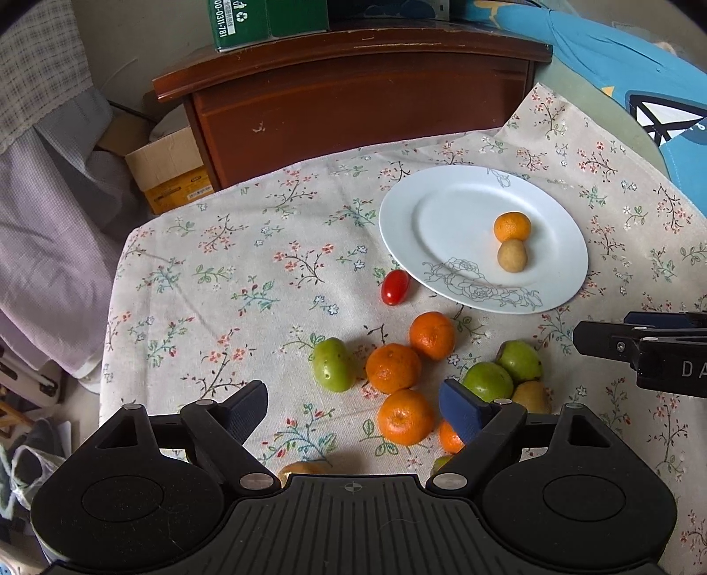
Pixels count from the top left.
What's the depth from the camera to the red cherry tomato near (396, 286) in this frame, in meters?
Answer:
0.246 m
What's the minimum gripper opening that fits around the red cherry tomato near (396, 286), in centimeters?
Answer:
2.0 cm
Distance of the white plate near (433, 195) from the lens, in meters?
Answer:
0.325 m
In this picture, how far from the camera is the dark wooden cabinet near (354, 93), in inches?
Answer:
12.6 in
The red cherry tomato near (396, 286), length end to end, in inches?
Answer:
1.2 in
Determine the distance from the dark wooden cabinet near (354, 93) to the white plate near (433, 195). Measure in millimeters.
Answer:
151 mm
